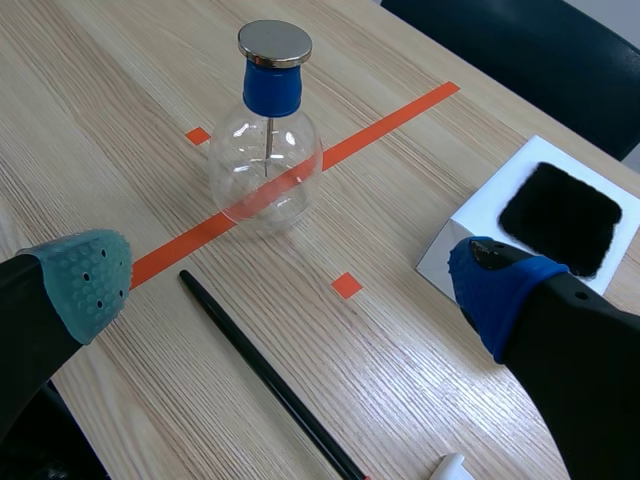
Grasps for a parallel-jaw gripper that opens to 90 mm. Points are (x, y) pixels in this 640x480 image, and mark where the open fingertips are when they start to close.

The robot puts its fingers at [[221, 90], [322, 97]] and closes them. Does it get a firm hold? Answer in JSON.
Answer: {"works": true}

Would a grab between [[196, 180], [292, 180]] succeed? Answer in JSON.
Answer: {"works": false, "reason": "slips"}

